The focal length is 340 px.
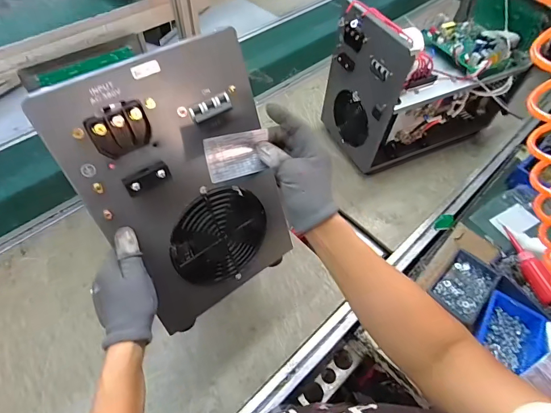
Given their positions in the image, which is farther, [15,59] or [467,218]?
[467,218]

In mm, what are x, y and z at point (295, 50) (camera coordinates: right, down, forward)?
(75, -608, 1286)

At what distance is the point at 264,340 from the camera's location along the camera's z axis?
0.698m

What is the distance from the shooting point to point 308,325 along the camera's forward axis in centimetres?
71.5

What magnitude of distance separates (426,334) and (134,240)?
33.1cm

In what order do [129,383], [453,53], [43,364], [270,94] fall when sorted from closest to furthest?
[129,383] < [43,364] < [453,53] < [270,94]

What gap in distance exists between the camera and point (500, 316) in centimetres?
70.7

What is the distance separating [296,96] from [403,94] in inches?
17.62

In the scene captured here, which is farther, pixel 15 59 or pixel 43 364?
pixel 43 364

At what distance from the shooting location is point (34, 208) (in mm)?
850

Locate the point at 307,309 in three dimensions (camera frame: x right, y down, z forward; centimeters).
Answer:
(6.7, 21.6, 73.2)

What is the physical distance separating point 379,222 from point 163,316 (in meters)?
0.580

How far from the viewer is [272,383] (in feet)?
2.179

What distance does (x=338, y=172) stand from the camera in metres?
0.915

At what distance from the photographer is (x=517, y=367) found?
0.665 m

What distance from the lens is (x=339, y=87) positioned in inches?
33.95

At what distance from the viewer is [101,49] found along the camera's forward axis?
66.0 cm

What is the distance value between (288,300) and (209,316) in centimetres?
16.8

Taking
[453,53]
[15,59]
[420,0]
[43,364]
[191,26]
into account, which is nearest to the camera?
[15,59]

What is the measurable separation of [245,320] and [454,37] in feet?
2.779

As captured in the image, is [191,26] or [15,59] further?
[191,26]

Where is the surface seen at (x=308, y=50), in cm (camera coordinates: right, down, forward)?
(12.7, -61.5, 129.9)

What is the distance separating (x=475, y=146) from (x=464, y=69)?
0.310 m
